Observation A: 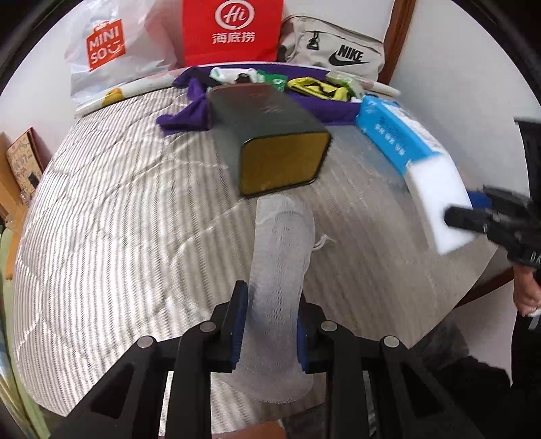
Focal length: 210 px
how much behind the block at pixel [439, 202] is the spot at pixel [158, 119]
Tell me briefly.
By about 68 mm.
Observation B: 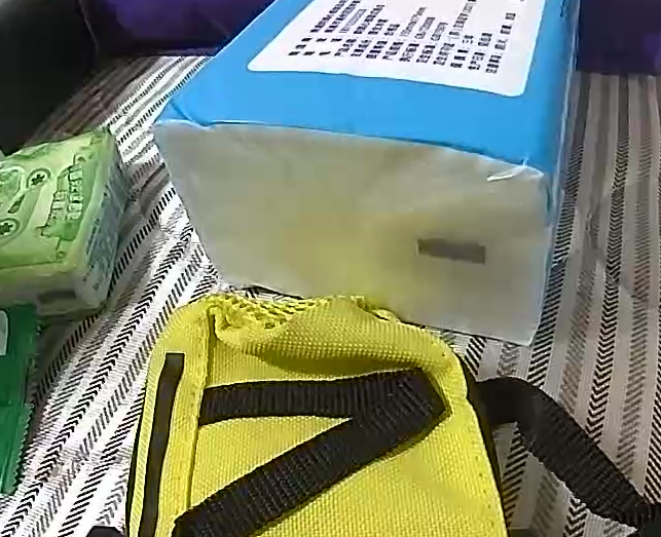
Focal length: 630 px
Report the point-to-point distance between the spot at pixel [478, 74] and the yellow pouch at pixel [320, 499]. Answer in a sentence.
They're about 94 mm apart.
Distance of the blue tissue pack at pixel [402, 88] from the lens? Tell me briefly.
130 mm from the camera.
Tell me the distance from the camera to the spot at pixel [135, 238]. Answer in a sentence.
It's 205 mm away.
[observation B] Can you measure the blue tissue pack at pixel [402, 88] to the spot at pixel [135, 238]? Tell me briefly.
113 mm or so.
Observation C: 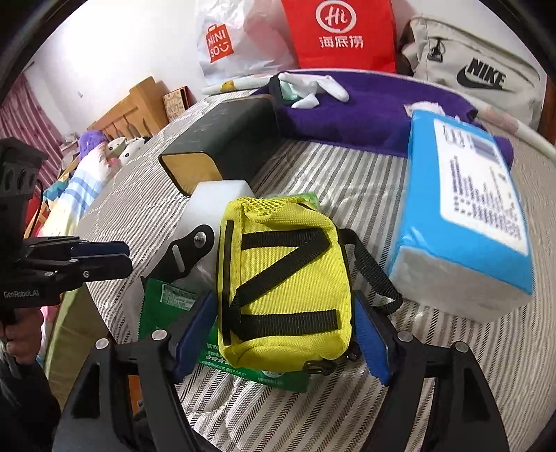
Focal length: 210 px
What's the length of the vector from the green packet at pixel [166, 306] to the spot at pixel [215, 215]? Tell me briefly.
~74 mm
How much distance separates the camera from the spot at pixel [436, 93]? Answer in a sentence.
I'd say 223 mm.
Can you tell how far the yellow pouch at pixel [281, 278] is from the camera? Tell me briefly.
Somewhere near 113 mm.
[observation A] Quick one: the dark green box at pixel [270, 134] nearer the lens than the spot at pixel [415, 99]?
yep
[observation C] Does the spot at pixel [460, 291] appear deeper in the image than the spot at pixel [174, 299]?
nope
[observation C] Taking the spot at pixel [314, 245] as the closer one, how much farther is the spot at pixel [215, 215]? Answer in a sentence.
It's 30 mm farther away.
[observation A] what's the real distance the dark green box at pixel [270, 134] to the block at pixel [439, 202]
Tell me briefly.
Straight line: 150 mm.
